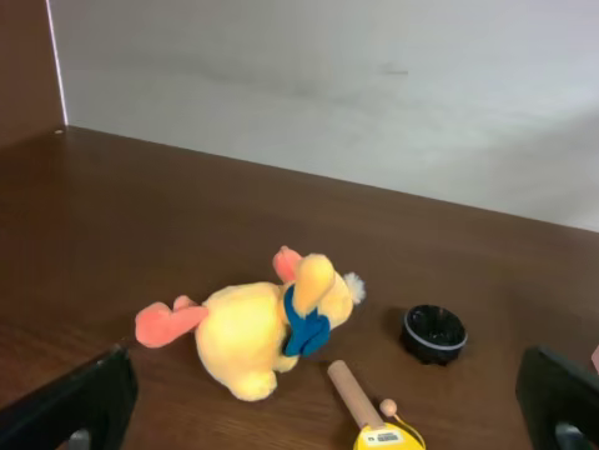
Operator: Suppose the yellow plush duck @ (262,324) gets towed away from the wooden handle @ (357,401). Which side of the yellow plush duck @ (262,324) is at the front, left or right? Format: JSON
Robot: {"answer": "left"}
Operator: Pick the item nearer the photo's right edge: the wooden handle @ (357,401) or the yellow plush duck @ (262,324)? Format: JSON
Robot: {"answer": "the wooden handle"}
